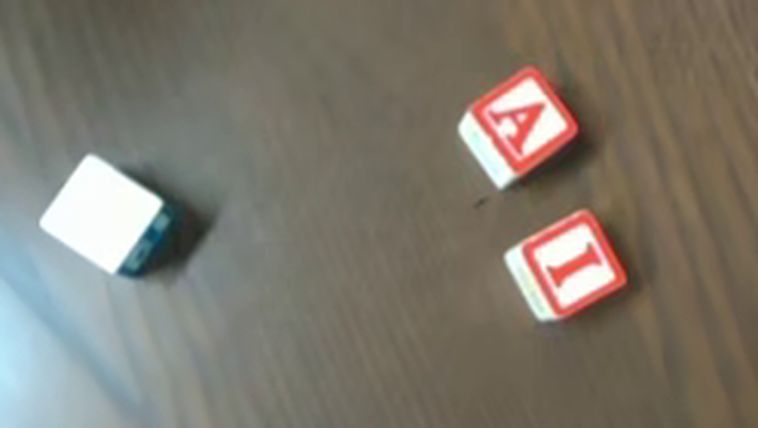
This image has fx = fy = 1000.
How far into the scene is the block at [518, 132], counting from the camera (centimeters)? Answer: 35.3 centimeters
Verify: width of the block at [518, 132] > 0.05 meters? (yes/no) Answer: no
